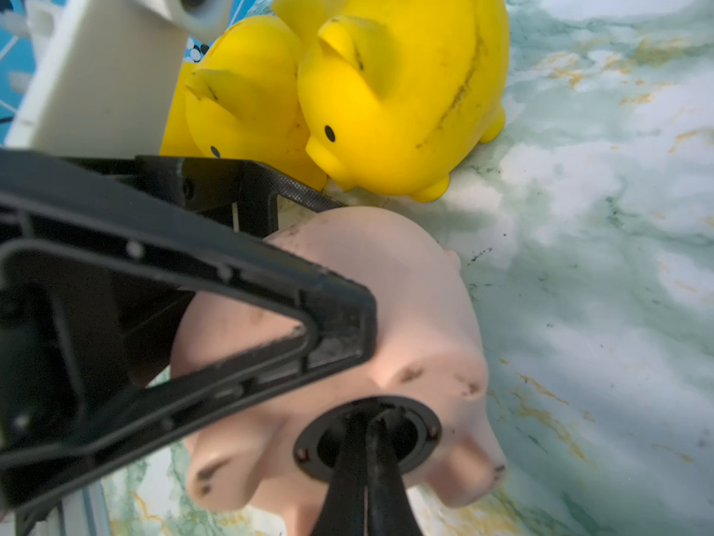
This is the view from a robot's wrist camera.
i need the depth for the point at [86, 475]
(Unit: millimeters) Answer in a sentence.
The point at [86, 475] lies at roughly 62 millimeters from the camera.
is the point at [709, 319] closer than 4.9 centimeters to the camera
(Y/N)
N.
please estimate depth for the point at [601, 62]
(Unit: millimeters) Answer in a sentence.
The point at [601, 62] appears at a camera distance of 172 millimeters.
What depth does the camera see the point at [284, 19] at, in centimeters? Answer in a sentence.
The camera is separated from the point at [284, 19] by 14.6 centimeters.
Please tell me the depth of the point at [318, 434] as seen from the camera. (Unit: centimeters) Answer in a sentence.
The estimated depth of the point at [318, 434] from the camera is 8.4 centimeters.
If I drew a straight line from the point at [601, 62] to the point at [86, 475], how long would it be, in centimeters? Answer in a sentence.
The direct distance between the point at [601, 62] and the point at [86, 475] works out to 27.2 centimeters.
